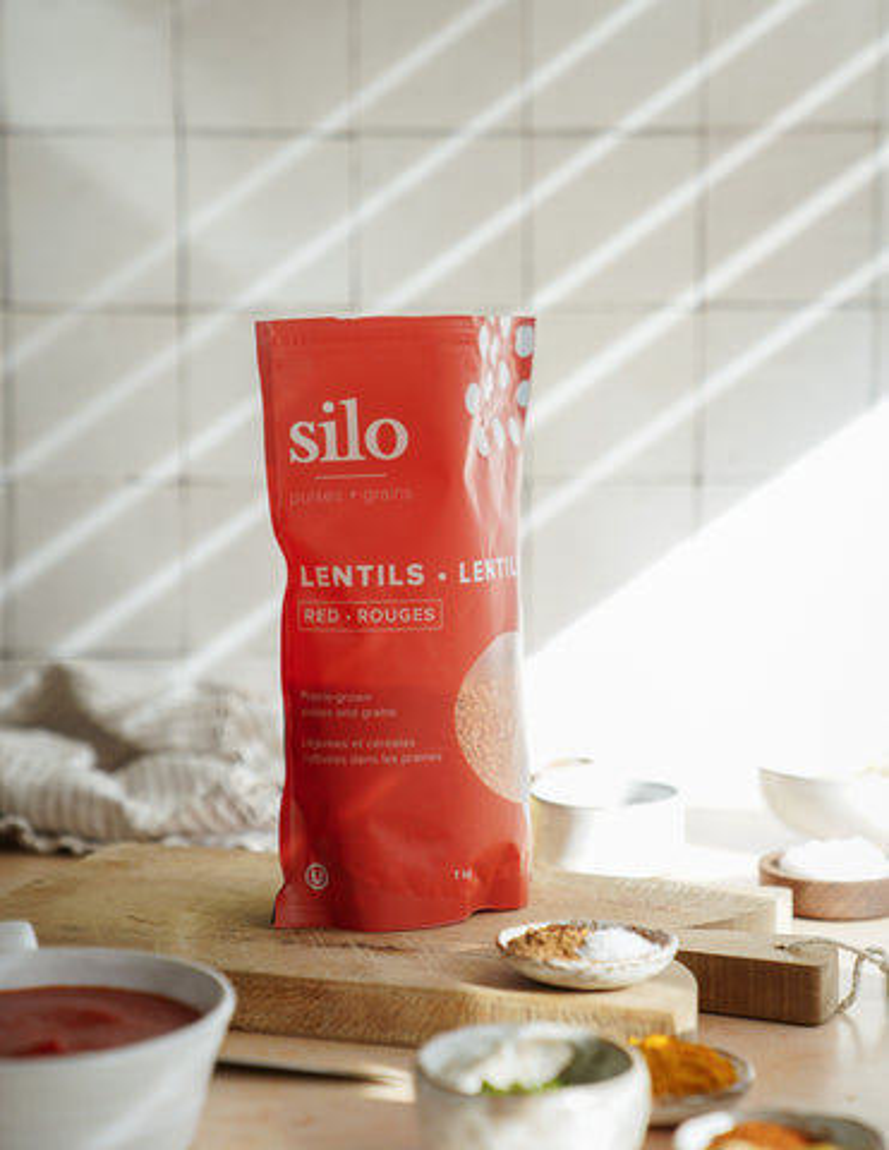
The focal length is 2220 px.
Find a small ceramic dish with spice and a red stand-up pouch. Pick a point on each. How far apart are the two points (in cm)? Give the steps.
Small ceramic dish with spice: at (588, 952), depth: about 94.0 cm
Red stand-up pouch: at (401, 614), depth: about 102.4 cm
Gap across the image: about 16.3 cm
Depth gap = 102.4 - 94.0 = 8.4 cm
Distance = sqrt(gap across the image^2 + depth gap^2) = sqrt(16.3^2 + 8.4^2) = 18.3 cm
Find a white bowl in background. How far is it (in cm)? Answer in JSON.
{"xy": [605, 820], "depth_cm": 115.8}
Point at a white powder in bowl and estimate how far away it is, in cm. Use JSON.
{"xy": [614, 945], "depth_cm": 94.0}
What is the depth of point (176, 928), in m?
1.044
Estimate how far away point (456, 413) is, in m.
1.022
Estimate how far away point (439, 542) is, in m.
1.026
